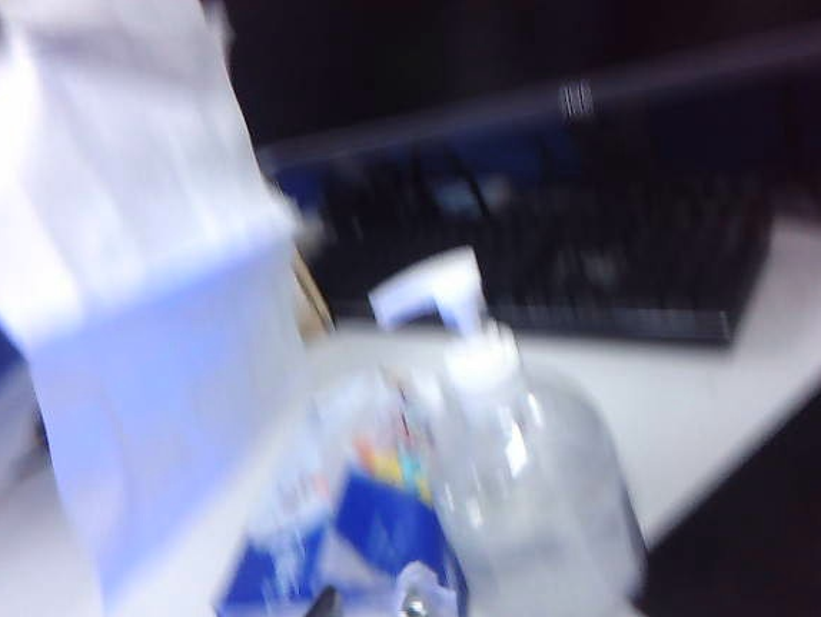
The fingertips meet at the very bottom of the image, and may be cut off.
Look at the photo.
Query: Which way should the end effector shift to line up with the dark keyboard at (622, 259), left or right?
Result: right
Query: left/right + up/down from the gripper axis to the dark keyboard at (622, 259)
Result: right: 13.5 cm, down: 10.6 cm
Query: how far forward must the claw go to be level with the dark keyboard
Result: around 35.2 cm
